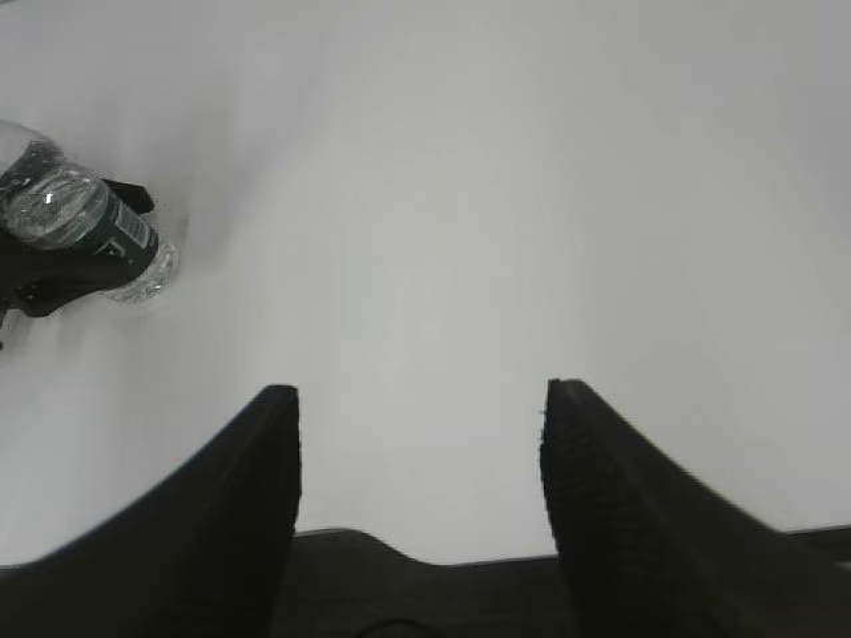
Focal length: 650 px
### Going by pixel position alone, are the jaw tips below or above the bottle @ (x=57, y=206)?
The jaw tips appear below the bottle @ (x=57, y=206) in the image.

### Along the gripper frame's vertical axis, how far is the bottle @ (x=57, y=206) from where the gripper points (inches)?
It's 1.5 inches down.

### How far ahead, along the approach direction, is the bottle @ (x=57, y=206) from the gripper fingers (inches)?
It's 10.6 inches.

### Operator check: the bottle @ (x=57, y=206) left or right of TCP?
I'm going with left.

